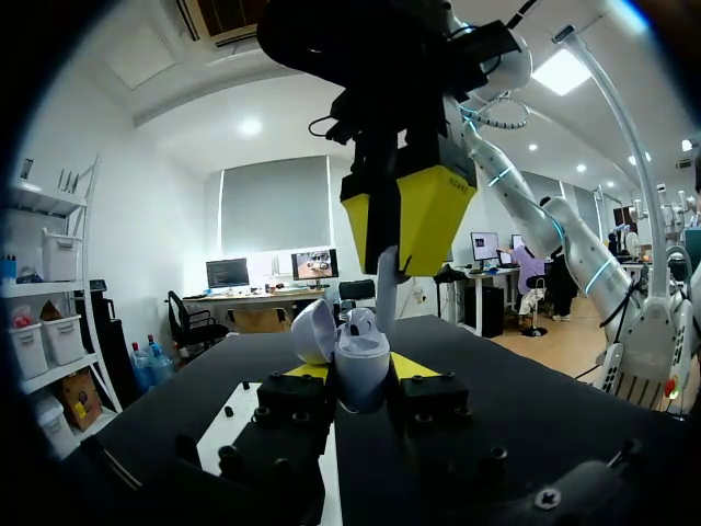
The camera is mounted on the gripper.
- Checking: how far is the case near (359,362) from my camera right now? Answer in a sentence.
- It's roughly 3.6 in from the lens.
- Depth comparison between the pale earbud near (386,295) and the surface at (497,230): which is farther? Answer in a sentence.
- The surface at (497,230) is more distant.
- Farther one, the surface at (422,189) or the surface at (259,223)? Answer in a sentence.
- The farther one is the surface at (259,223).
